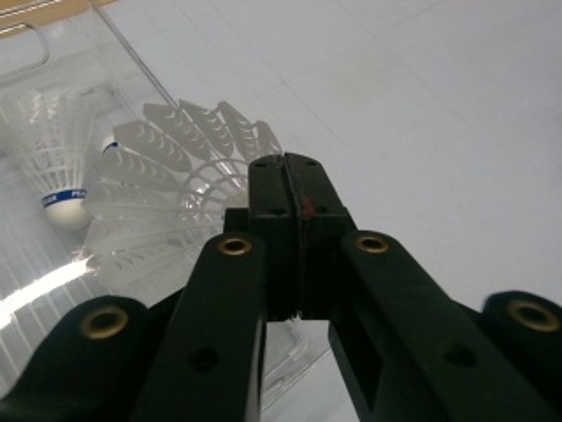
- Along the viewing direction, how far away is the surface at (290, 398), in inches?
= 9.0
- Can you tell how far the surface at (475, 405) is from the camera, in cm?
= 4.7
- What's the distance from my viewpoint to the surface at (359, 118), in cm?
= 33.5
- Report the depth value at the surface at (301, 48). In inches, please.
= 14.1
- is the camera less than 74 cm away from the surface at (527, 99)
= yes
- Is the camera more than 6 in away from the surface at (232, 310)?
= no
